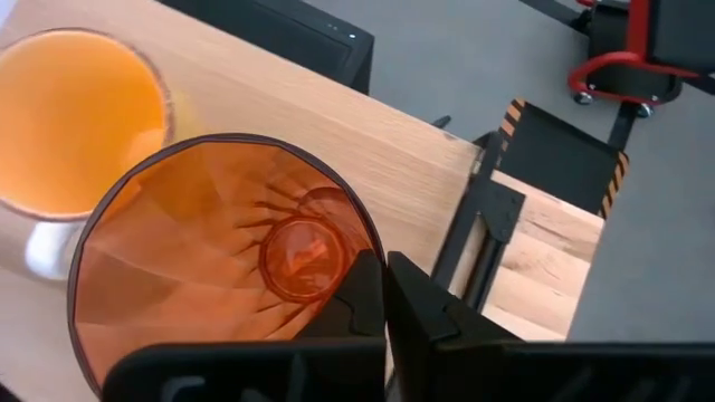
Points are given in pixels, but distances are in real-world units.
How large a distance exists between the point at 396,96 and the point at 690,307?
1.439 m

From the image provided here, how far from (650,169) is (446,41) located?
998mm

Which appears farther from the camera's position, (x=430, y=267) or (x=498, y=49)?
(x=498, y=49)

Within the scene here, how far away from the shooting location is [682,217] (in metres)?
1.475

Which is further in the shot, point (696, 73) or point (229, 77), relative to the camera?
point (696, 73)

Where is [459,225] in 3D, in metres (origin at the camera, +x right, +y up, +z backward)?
(0.069, -0.014, -0.238)

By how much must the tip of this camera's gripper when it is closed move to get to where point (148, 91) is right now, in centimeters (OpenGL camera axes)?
(-10.2, 6.8, -5.1)

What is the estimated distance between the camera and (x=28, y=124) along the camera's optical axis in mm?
159

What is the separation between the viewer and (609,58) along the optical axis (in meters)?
1.202

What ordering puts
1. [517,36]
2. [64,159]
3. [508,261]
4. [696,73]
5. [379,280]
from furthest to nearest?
[517,36]
[696,73]
[508,261]
[64,159]
[379,280]

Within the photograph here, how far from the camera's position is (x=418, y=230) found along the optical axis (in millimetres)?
270

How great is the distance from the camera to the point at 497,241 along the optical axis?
1.355 feet

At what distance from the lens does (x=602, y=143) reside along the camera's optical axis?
1.416 metres

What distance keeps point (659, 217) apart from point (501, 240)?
151.0 cm

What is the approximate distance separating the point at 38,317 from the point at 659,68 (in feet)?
5.347

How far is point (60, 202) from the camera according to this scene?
15.3 cm

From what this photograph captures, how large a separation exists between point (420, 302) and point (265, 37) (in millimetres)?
842

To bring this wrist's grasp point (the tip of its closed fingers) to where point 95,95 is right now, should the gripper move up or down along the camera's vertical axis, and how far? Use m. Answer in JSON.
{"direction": "up", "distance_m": 0.067}

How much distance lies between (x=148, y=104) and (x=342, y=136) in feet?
0.452

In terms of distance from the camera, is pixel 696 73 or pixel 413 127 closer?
pixel 413 127

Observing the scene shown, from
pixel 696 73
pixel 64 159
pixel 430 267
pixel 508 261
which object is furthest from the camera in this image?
pixel 696 73

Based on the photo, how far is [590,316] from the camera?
54.50 inches

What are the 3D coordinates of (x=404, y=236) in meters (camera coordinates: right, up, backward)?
(0.037, -0.024, -0.269)

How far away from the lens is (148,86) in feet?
0.524

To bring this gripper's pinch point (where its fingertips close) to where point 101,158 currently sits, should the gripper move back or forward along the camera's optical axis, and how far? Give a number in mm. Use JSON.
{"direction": "forward", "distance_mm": 53}

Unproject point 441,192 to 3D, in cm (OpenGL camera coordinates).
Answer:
(6.6, 0.8, -27.3)

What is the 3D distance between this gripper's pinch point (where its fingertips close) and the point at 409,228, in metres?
0.163
